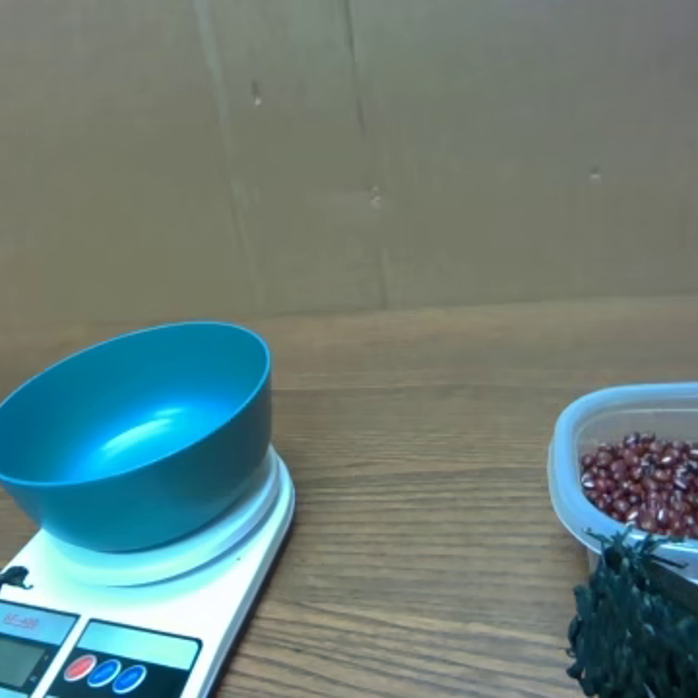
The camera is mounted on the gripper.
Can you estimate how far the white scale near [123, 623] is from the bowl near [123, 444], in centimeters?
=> 13.6 centimeters
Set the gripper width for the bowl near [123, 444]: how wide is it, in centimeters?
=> 13.3 centimeters
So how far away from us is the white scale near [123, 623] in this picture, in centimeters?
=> 30.9 centimeters
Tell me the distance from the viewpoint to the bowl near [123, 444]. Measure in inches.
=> 16.6 inches
